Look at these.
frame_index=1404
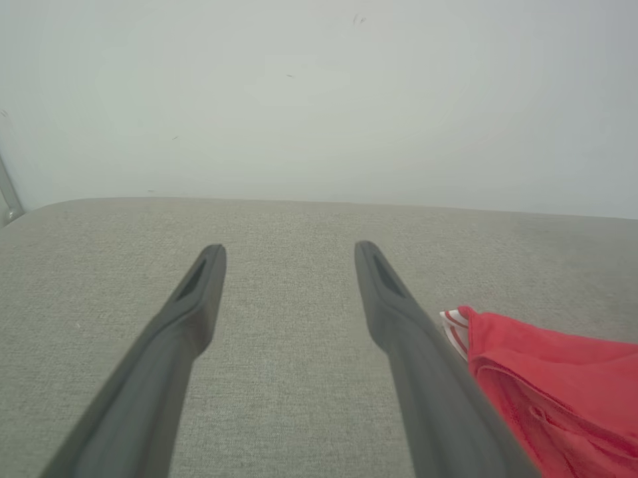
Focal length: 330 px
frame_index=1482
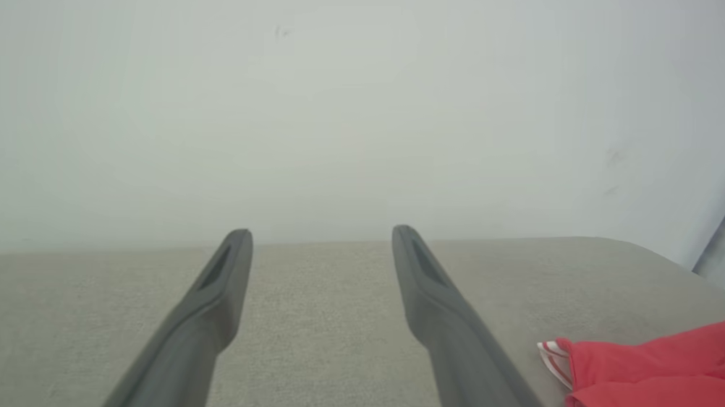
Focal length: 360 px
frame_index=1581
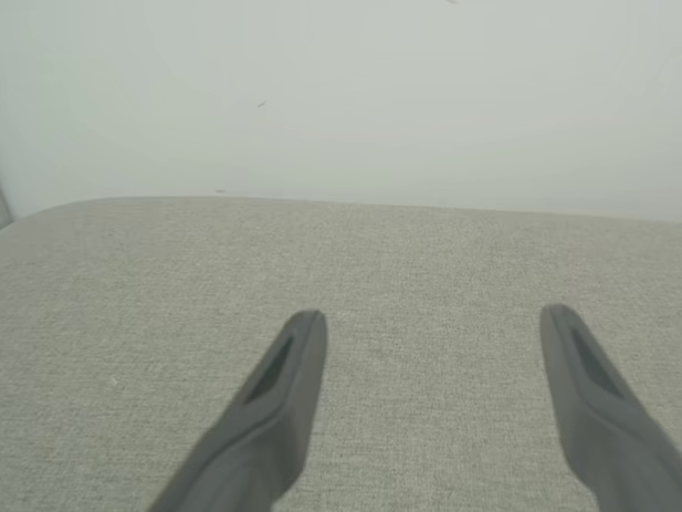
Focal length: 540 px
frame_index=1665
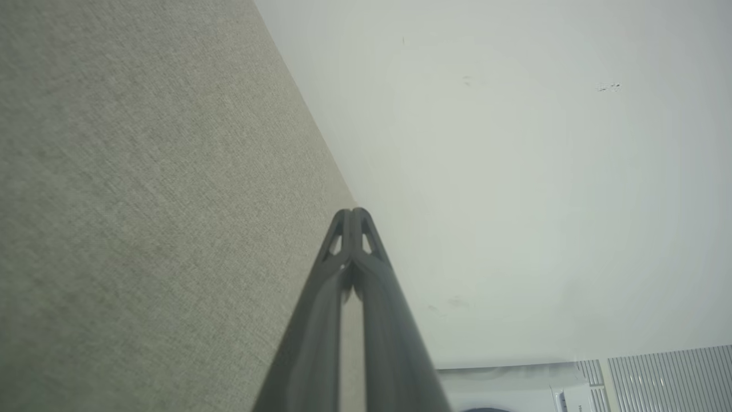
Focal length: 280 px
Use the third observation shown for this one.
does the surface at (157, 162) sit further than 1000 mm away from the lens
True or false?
false
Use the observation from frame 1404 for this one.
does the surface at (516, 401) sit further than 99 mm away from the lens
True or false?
true
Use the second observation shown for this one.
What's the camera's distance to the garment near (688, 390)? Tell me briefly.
Around 262 mm.
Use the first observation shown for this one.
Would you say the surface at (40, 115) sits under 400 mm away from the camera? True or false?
false
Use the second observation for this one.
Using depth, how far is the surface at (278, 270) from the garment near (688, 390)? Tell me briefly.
It comes to 363 mm.
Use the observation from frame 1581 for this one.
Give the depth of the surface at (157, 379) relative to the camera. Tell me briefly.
Estimated at 303 mm.
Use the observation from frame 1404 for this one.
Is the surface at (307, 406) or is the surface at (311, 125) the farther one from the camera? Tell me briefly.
The farther one is the surface at (311, 125).
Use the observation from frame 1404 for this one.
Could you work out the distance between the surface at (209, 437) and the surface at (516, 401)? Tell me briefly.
I get 191 mm.
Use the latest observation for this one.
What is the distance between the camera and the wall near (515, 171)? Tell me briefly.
The camera is 651 mm from the wall near (515, 171).
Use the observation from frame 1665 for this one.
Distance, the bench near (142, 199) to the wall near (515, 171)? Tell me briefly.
Approximately 692 mm.
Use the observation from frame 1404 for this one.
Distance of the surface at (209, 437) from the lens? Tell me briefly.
Maybe 201 mm.
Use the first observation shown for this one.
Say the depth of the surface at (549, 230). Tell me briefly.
Somewhere near 474 mm.
